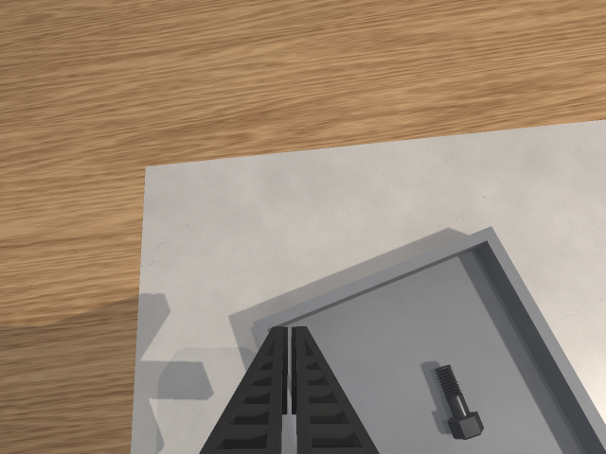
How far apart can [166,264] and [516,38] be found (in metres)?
0.25

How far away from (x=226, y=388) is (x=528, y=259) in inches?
6.59

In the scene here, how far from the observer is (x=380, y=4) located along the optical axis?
0.26 meters

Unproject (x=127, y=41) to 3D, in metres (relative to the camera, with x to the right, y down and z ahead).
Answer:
(-0.119, -0.126, 0.270)

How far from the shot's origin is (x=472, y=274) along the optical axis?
0.20 metres

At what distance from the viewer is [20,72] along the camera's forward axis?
26.9 cm

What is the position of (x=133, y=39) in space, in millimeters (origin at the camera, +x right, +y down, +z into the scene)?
(-115, -127, 270)

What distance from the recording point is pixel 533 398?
18.4 cm

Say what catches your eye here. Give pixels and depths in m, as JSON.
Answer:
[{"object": "bolt", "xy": [458, 407], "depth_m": 0.177}]

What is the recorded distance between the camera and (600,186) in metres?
0.21

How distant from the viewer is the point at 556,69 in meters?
0.24

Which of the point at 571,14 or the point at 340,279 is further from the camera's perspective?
the point at 571,14

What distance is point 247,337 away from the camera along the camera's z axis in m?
0.20

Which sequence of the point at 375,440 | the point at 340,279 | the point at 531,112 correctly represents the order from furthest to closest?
the point at 531,112 → the point at 340,279 → the point at 375,440

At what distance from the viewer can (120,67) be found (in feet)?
0.87

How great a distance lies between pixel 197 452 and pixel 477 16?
29.8 cm

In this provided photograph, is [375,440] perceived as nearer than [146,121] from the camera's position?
Yes

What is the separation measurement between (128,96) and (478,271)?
0.769ft
